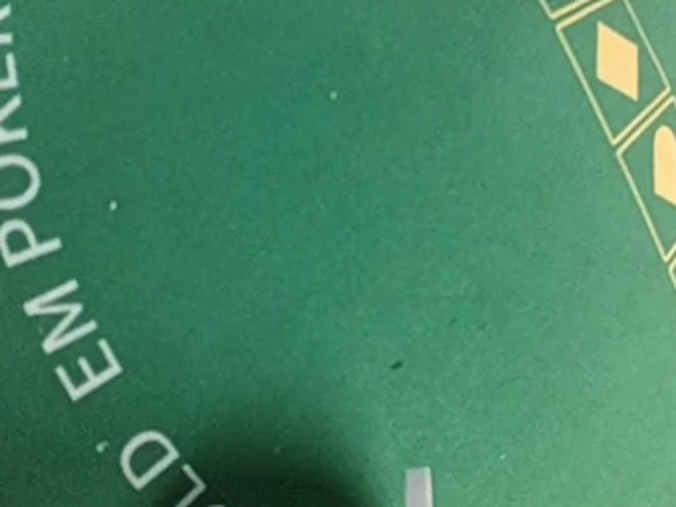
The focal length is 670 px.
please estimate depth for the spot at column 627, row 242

19.6 centimetres.

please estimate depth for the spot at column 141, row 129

11.8 centimetres.

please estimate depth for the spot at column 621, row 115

20.4 centimetres.

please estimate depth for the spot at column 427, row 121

15.6 centimetres.

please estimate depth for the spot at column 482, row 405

15.3 centimetres.

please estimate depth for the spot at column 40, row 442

10.1 centimetres.

